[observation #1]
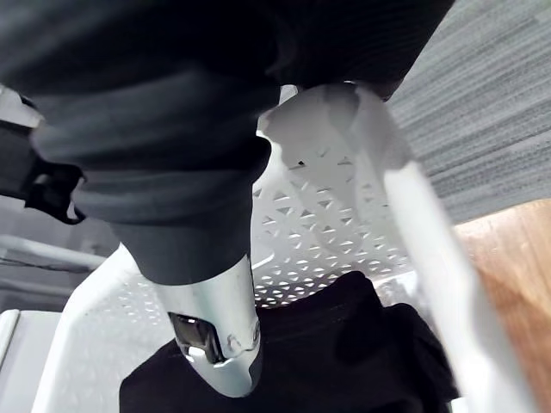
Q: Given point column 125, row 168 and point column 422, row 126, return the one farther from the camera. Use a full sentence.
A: Of point column 125, row 168 and point column 422, row 126, the camera is farther from point column 422, row 126.
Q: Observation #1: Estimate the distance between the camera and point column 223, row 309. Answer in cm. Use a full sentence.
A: The camera sees point column 223, row 309 at a depth of 7.3 centimeters.
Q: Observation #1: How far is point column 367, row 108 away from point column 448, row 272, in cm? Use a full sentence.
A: Between point column 367, row 108 and point column 448, row 272, the distance is 4.9 centimeters.
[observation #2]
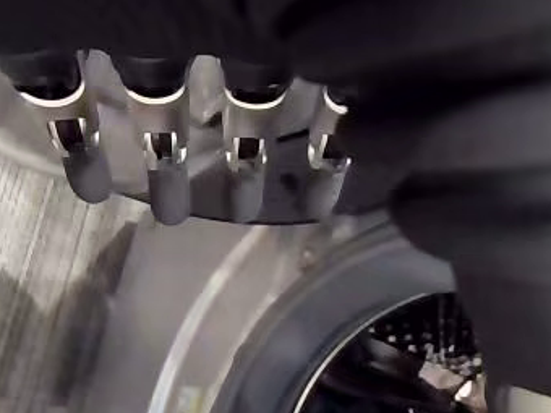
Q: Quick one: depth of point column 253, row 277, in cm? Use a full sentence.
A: By my estimate, point column 253, row 277 is 39.9 centimeters from the camera.
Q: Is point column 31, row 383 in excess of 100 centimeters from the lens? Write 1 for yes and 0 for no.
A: 0
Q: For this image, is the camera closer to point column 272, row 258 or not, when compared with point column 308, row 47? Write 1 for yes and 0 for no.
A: 0
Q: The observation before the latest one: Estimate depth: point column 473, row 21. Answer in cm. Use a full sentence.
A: Point column 473, row 21 lies at roughly 62.5 centimeters from the camera.
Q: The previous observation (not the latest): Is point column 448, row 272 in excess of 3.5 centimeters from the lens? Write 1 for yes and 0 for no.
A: 1
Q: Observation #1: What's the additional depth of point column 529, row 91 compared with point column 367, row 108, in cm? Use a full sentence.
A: From the viewpoint, point column 529, row 91 is farther than point column 367, row 108 by approximately 42.5 centimeters.
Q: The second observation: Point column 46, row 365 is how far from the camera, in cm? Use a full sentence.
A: From the lens, point column 46, row 365 is about 53.0 centimeters away.
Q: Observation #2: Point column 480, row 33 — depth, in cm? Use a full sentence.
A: Seen from the camera, point column 480, row 33 lies at a depth of 4.9 centimeters.
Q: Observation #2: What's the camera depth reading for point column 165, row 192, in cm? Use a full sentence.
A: The camera is separated from point column 165, row 192 by 18.0 centimeters.
